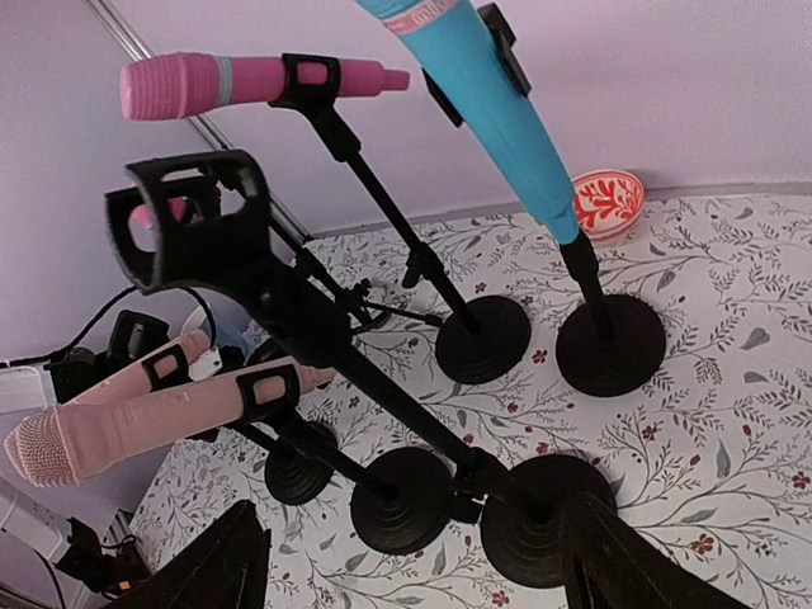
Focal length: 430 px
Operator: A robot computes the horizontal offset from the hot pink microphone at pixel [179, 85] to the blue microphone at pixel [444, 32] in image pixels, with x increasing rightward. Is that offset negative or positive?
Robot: positive
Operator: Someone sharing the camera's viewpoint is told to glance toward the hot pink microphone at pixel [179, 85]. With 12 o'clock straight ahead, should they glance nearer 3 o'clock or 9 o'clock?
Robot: 9 o'clock
